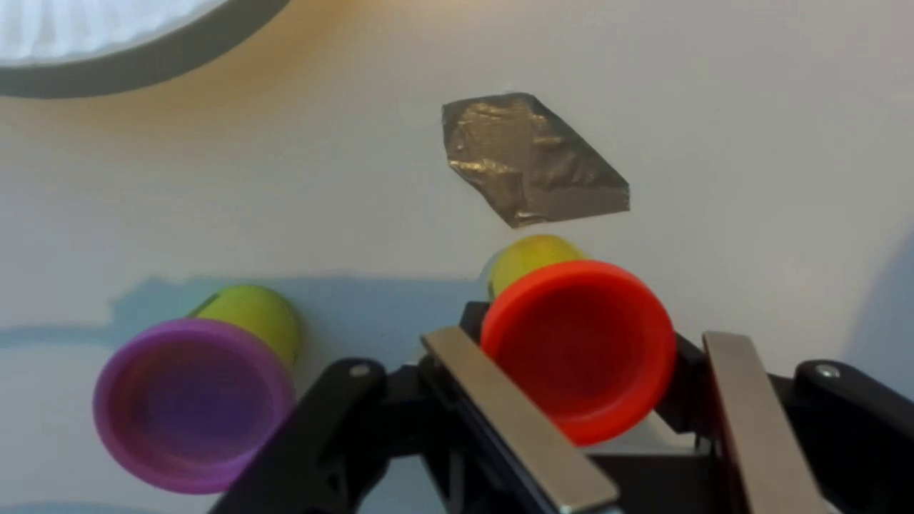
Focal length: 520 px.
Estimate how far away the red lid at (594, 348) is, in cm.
13.1
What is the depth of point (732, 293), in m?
0.205
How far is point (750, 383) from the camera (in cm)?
10.2
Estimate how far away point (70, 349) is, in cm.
18.6
